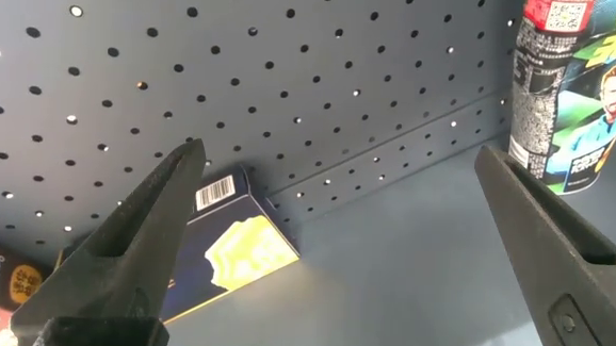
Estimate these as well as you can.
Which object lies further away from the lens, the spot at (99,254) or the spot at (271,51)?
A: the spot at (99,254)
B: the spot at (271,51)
B
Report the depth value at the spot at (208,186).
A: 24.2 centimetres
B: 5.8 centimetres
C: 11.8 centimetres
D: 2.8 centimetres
A
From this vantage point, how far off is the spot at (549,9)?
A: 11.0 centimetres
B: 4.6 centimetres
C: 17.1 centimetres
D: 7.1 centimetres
C
